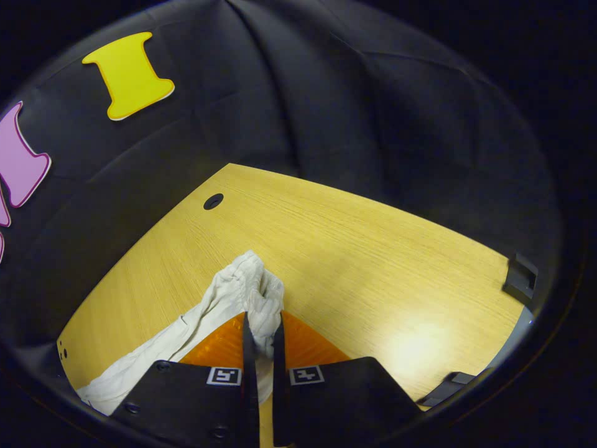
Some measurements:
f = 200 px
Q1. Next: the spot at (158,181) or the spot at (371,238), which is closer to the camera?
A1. the spot at (371,238)

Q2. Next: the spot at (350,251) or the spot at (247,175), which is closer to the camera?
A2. the spot at (350,251)

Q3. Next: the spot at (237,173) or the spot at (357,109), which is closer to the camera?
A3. the spot at (357,109)

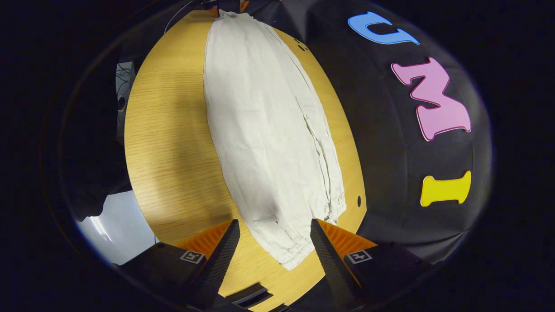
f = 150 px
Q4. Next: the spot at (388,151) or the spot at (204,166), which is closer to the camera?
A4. the spot at (204,166)

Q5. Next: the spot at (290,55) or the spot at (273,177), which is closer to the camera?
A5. the spot at (273,177)

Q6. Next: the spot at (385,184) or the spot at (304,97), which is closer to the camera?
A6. the spot at (304,97)

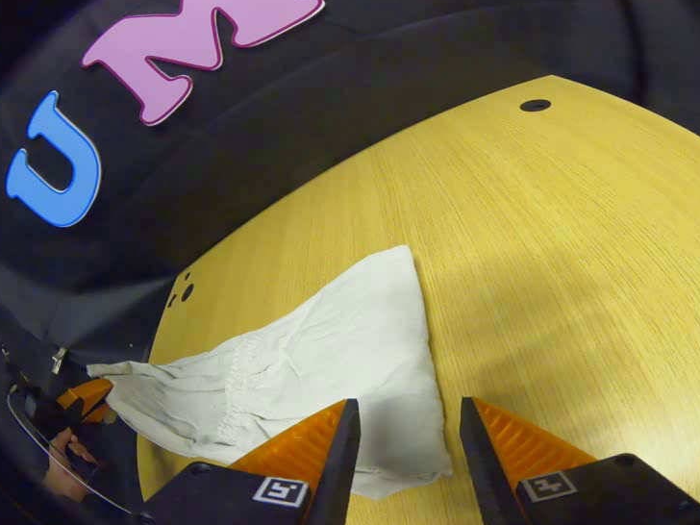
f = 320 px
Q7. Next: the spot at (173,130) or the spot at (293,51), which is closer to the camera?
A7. the spot at (293,51)

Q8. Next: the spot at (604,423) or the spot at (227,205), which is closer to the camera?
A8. the spot at (604,423)

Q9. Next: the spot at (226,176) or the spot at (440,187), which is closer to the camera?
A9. the spot at (440,187)

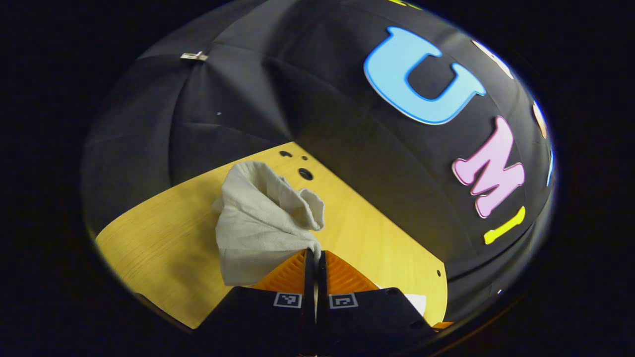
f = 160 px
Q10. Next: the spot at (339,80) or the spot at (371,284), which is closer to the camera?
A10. the spot at (371,284)

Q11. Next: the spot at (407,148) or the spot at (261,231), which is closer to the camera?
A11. the spot at (261,231)

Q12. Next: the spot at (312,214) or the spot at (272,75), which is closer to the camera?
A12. the spot at (312,214)

